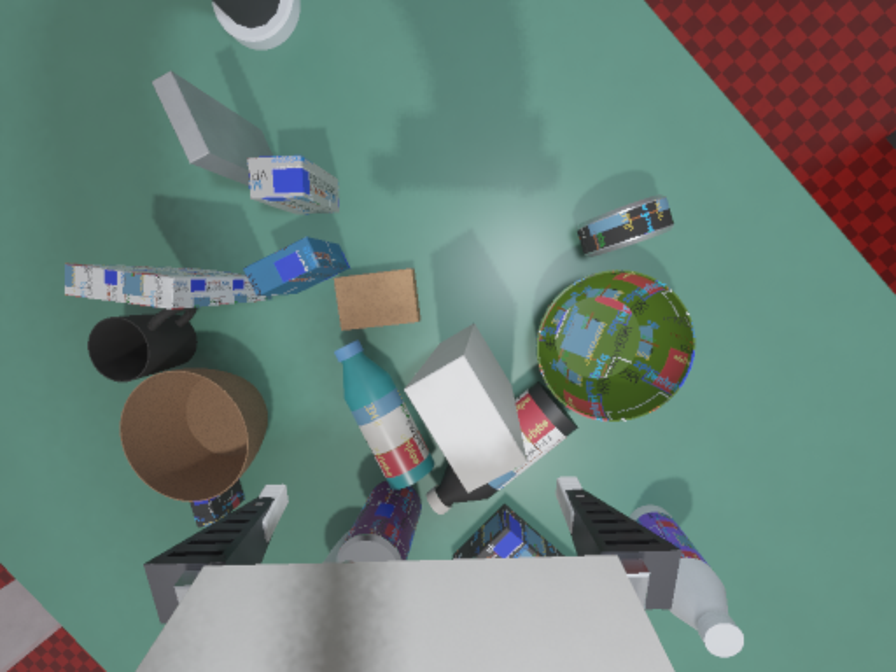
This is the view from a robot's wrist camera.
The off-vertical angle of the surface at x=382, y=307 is 90 deg.
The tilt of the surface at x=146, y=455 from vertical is 8 deg.
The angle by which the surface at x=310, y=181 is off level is 89 deg.
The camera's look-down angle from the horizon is 81 deg.
